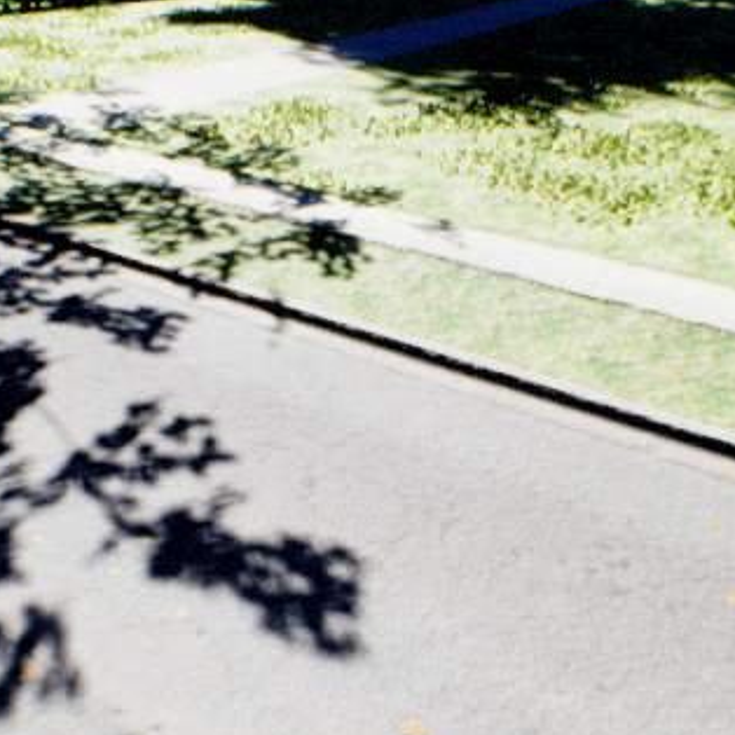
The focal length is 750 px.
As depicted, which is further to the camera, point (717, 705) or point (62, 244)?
point (62, 244)

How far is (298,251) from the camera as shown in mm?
9431

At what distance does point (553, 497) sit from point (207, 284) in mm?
4817

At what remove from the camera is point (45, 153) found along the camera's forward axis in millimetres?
12925

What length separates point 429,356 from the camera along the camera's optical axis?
7334mm

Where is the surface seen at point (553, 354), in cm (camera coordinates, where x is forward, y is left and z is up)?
(727, -180, 9)

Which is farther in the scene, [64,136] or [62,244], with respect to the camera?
[64,136]

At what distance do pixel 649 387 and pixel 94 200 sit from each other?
26.2 ft

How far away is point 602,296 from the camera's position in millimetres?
8498

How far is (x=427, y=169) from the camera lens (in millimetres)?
13002

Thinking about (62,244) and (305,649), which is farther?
(62,244)

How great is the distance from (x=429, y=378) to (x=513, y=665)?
11.0ft

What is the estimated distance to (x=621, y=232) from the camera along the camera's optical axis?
34.7 ft

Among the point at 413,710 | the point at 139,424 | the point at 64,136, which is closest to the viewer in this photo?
the point at 413,710

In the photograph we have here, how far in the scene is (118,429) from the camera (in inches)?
245

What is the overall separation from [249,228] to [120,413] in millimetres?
4291

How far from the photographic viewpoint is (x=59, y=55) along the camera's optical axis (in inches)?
845

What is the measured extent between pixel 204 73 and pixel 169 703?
1841cm

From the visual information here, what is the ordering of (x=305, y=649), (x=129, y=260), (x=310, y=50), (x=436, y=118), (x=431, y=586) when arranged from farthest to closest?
(x=310, y=50) > (x=436, y=118) > (x=129, y=260) > (x=431, y=586) > (x=305, y=649)

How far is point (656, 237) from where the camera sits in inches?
411

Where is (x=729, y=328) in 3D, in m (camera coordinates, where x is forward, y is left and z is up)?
(7.85, -3.78, 0.36)

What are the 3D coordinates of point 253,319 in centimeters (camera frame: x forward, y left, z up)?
(807, 119, 46)

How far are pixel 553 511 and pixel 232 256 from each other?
5408 mm
